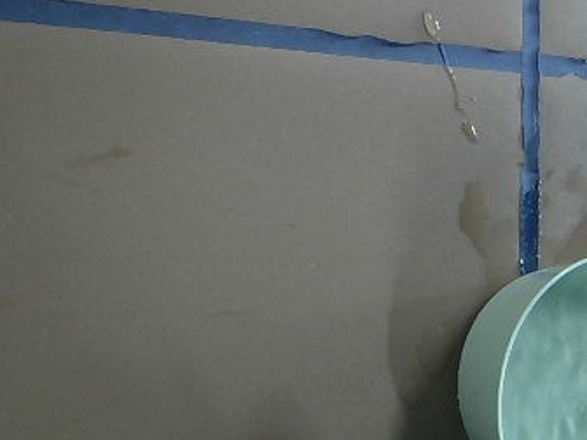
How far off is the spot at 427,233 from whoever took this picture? 0.357 meters
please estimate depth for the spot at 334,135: 0.339 meters
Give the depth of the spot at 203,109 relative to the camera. 0.317 meters
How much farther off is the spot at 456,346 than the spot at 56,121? 0.068 meters
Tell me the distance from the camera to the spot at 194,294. 0.318 meters
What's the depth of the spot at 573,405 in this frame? 0.378 meters
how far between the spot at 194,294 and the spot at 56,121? 0.085 meters
